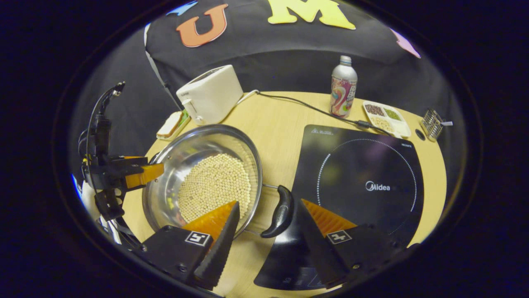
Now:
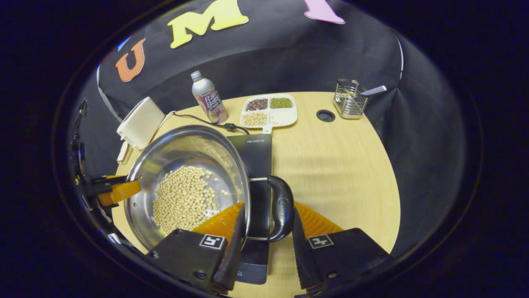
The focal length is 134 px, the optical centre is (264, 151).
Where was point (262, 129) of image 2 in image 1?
[394, 135]
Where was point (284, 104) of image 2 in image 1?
[395, 116]
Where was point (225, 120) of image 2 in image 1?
[348, 116]
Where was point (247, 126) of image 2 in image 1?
[381, 128]
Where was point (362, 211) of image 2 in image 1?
out of view
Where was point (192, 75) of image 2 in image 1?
[344, 57]
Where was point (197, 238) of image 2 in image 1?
on the gripper
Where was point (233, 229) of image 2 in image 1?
on the gripper
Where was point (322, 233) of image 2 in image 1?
on the gripper
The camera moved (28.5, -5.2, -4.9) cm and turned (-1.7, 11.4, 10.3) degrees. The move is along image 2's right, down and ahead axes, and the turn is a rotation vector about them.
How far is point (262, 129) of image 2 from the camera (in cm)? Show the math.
Same point in image 1: (394, 135)
Lens distortion: too large to triangulate
Estimated depth ≈ 34.2 cm
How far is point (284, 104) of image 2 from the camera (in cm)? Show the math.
Same point in image 1: (395, 116)
Lens distortion: too large to triangulate
Estimated depth ≈ 38.1 cm
